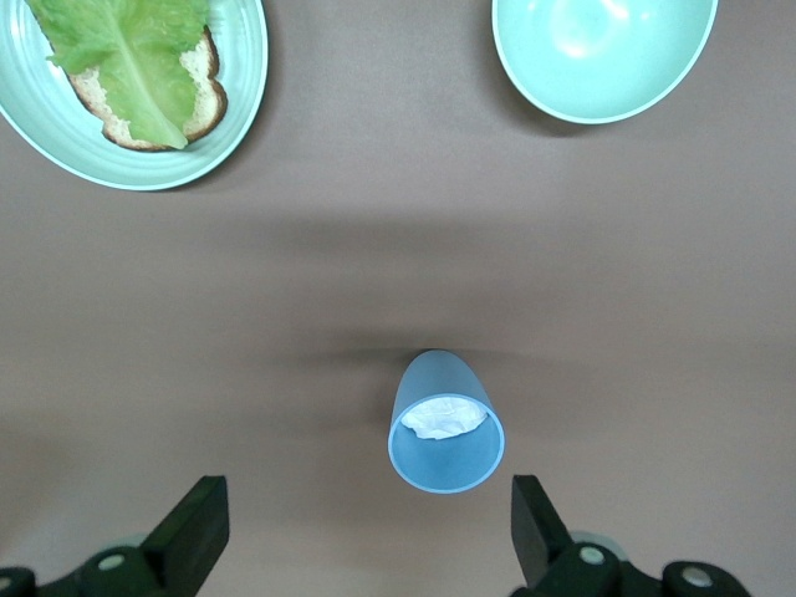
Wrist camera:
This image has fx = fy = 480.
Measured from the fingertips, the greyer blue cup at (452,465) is 210 millimeters away.
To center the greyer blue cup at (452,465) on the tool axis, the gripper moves 48 millimeters right and 76 millimeters down.
